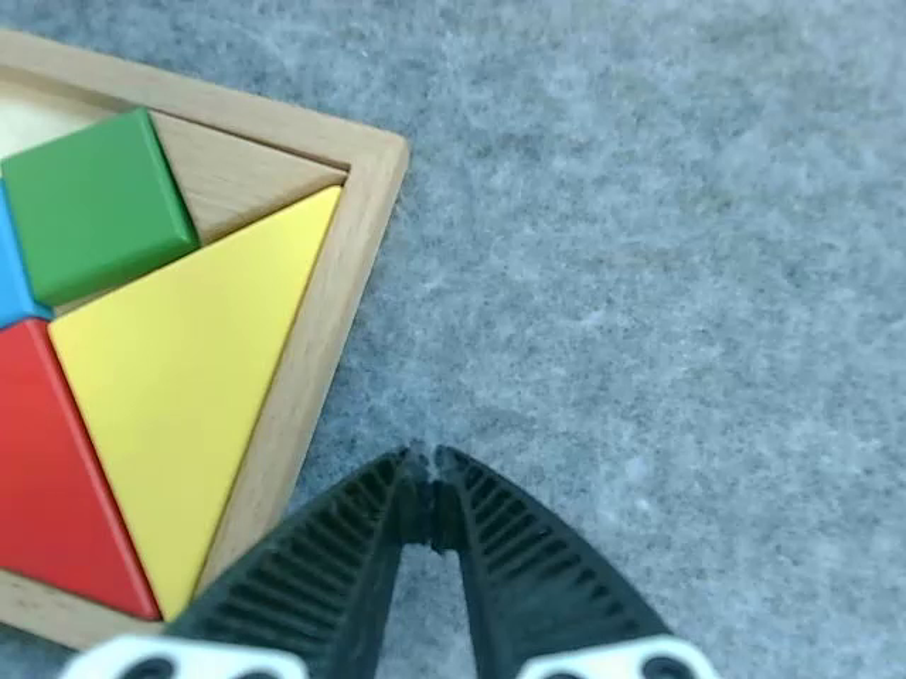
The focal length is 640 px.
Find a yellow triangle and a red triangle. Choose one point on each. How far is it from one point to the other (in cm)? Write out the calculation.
Yellow triangle: pixel (167, 360), depth ≈ 13.2 cm
Red triangle: pixel (64, 538), depth ≈ 12.6 cm
Difference across the image ≈ 3.9 cm
Depth difference = 13.2 - 12.6 = 0.6 cm
Total distance = √(difference across the image² + depth difference²) = √(3.9² + 0.6²) = 3.9 cm
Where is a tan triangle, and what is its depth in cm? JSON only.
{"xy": [234, 180], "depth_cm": 14.1}
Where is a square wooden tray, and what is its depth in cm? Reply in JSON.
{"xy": [373, 156], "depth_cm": 14.1}
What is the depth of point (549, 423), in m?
0.138
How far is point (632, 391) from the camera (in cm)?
13.9
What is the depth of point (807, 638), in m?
0.129
